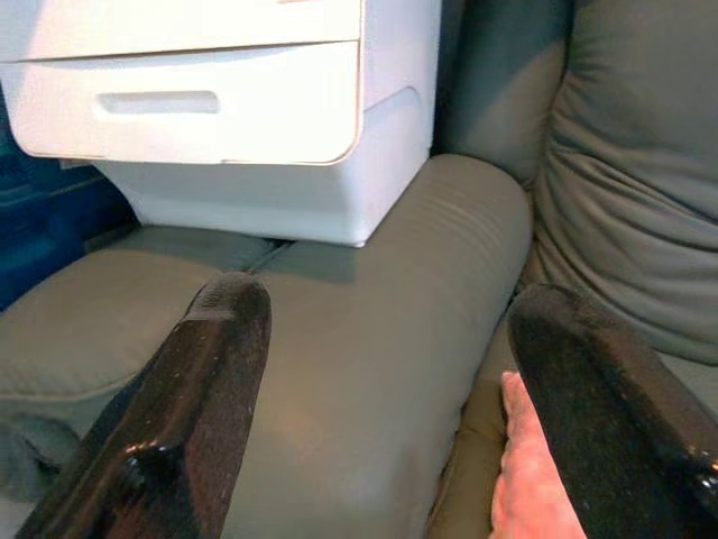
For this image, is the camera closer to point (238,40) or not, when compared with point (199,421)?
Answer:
No.
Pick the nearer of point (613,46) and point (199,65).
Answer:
Point (199,65).
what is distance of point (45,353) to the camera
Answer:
43.4 cm.
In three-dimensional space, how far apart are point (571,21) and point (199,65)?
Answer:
52.3 cm.
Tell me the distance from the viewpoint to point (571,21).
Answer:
62.9 cm.
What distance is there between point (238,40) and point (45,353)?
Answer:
34.3 cm.
